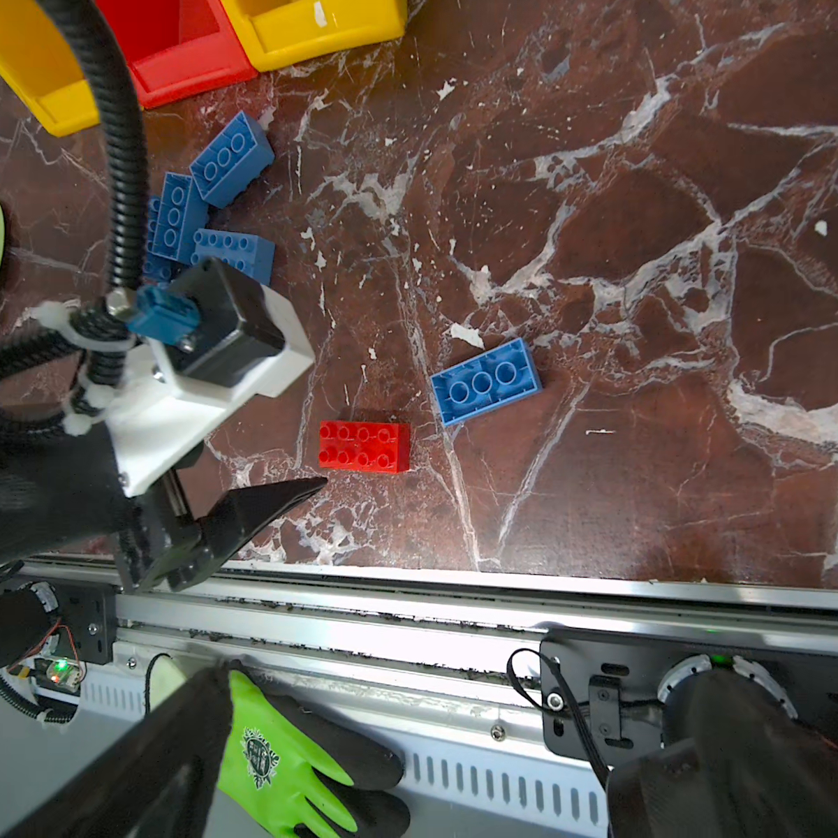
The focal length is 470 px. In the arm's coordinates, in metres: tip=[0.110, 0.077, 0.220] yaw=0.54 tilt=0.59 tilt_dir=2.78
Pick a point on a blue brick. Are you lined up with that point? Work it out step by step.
Blue brick: pixel (493, 379)
Spot straight below the gripper: (582, 503)
Offset right in the image ≈ -0.052 m
Offset up in the image ≈ 0.072 m
Image right, in the arm's axes = (cos(yaw), sin(yaw)) = (cos(0.54), sin(0.54)) = (0.858, 0.514)
Image up, in the arm's axes = (-sin(yaw), cos(yaw)) = (-0.514, 0.858)
Move = offset right × image right + offset up × image up = -0.052 × (0.858, 0.514) + 0.072 × (-0.514, 0.858) = (-0.082, 0.035) m
New position = tip + move = (0.110, 0.077) + (-0.082, 0.035) = (0.028, 0.112) m
Length of the move = √((-0.082)² + 0.035²) = 0.089 m
Lined up (within 0.02 m)? 0.089 ≥ 0.02, so no
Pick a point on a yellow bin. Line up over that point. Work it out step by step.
Yellow bin: pixel (288, 33)
Spot straight below the gripper: (582, 503)
Offset right in the image ≈ -0.189 m
Offset up in the image ≈ 0.297 m
Image right, in the arm's axes = (cos(yaw), sin(yaw)) = (cos(0.54), sin(0.54)) = (0.858, 0.514)
Image up, in the arm's axes = (-sin(yaw), cos(yaw)) = (-0.514, 0.858)
Move = offset right × image right + offset up × image up = -0.189 × (0.858, 0.514) + 0.297 × (-0.514, 0.858) = (-0.315, 0.158) m
New position = tip + move = (0.110, 0.077) + (-0.315, 0.158) = (-0.205, 0.235) m
Length of the move = √((-0.315)² + 0.158²) = 0.352 m
Lined up to begin with (within 0.02 m)? 0.352 ≥ 0.02, so no
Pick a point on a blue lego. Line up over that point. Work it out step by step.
Blue lego: pixel (246, 251)
Spot straight below the gripper: (582, 503)
Offset right in the image ≈ -0.249 m
Offset up in the image ≈ 0.170 m
Image right, in the arm's axes = (cos(yaw), sin(yaw)) = (cos(0.54), sin(0.54)) = (0.858, 0.514)
Image up, in the arm's axes = (-sin(yaw), cos(yaw)) = (-0.514, 0.858)
Move = offset right × image right + offset up × image up = -0.249 × (0.858, 0.514) + 0.170 × (-0.514, 0.858) = (-0.301, 0.018) m
New position = tip + move = (0.110, 0.077) + (-0.301, 0.018) = (-0.191, 0.095) m
Length of the move = √((-0.301)² + 0.018²) = 0.302 m
Lined up to begin with (within 0.02 m)? 0.302 ≥ 0.02, so no
